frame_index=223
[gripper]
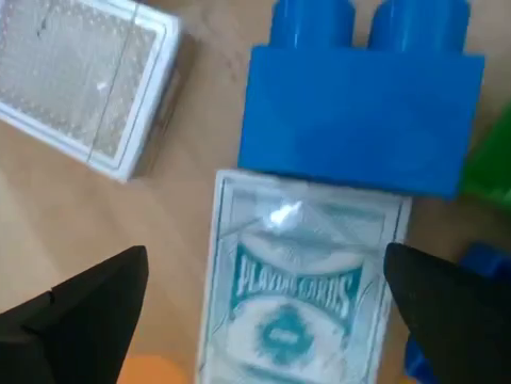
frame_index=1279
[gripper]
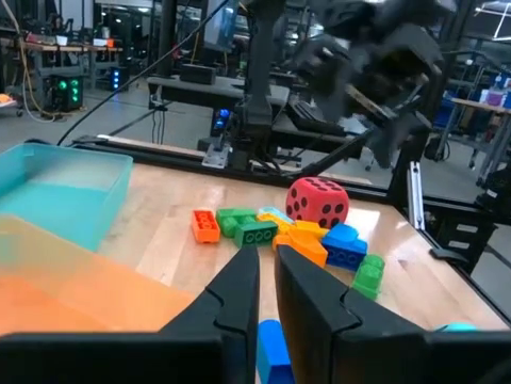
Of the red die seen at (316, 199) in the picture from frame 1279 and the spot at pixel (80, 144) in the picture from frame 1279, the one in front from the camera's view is the red die seen at (316, 199) in the picture from frame 1279.
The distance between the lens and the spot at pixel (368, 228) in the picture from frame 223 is 0.116 m.
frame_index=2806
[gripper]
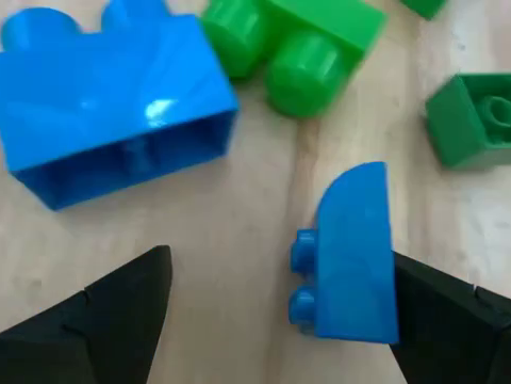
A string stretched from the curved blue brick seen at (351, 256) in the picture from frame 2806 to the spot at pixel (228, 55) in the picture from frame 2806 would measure 0.083 m.
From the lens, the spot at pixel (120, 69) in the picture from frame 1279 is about 4.819 m away.
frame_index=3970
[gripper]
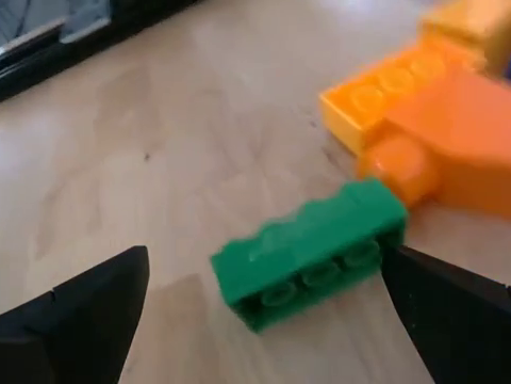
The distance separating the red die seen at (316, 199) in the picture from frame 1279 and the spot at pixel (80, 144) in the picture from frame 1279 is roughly 0.536 m.
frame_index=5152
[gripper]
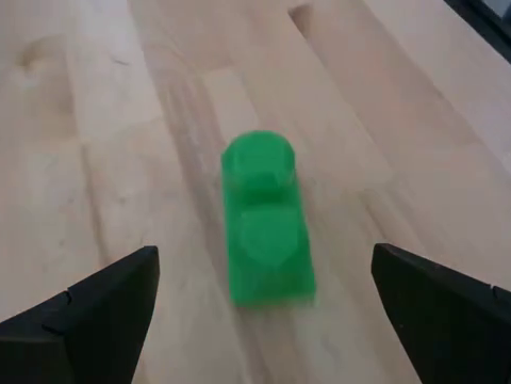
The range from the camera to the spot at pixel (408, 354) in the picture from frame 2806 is 0.085 m.
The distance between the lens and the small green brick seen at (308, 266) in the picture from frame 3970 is 0.110 m.
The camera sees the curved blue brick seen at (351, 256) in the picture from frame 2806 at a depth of 0.085 m.
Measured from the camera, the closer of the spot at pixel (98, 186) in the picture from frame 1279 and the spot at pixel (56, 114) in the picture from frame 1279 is the spot at pixel (98, 186) in the picture from frame 1279.
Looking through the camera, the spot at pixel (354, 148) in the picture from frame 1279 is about 0.749 m away.
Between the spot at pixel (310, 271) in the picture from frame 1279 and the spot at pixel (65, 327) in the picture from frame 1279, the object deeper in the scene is the spot at pixel (65, 327) in the picture from frame 1279.
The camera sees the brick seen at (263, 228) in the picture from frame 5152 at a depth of 0.125 m.
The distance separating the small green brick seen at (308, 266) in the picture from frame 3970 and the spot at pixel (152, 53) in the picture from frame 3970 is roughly 0.262 m.
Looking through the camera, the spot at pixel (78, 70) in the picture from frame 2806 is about 0.094 m away.
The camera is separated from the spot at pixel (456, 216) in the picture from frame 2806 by 0.147 m.
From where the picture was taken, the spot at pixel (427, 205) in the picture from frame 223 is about 0.132 m away.
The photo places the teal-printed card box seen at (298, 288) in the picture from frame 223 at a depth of 0.122 m.
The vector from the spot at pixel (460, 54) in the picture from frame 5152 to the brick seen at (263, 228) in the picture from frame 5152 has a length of 0.163 m.
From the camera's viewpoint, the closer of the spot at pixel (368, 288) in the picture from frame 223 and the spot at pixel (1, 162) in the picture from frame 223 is the spot at pixel (368, 288) in the picture from frame 223.
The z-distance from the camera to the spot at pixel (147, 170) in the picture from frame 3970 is 0.205 m.
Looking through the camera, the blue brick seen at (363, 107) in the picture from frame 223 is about 0.104 m away.
